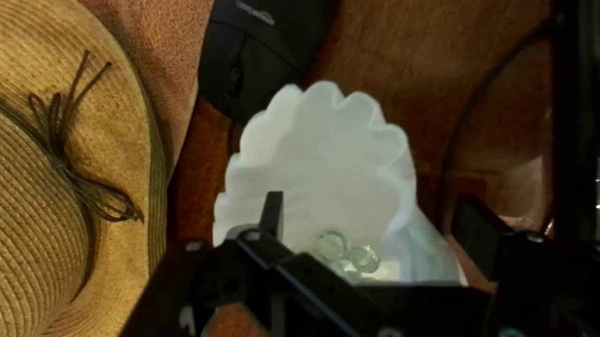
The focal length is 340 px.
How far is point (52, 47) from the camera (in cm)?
20.3
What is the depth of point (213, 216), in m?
0.229
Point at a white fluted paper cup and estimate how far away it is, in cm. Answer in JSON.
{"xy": [323, 154], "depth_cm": 16.4}
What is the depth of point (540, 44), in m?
0.161
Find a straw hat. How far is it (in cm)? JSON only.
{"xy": [42, 206], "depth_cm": 19.2}
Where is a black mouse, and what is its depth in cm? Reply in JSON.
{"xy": [253, 56], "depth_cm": 17.2}
